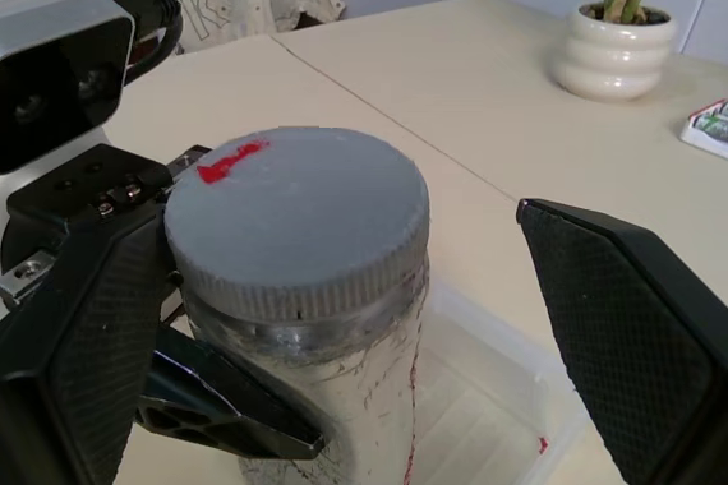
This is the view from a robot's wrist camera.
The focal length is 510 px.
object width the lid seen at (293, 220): 4.7 cm
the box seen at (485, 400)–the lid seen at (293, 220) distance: 20.3 cm
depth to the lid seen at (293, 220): 9.1 cm
